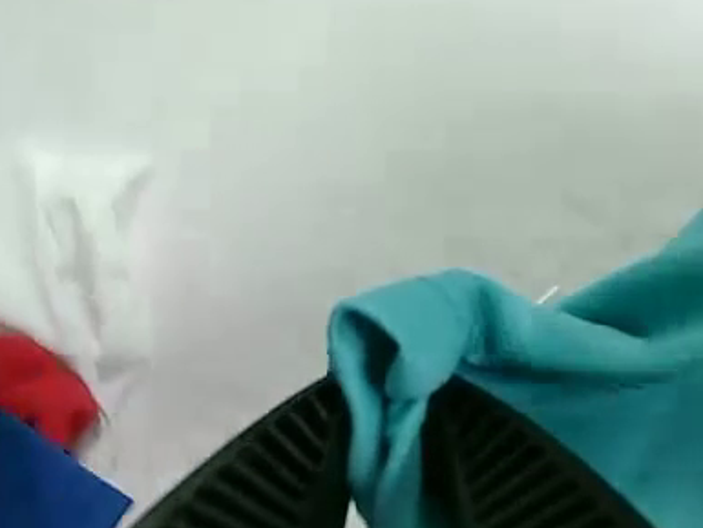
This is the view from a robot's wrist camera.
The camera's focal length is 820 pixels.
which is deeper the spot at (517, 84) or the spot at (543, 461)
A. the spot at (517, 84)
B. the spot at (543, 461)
A. the spot at (517, 84)
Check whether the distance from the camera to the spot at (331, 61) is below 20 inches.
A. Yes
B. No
A. Yes
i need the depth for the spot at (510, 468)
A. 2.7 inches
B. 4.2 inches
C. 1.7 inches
B. 4.2 inches
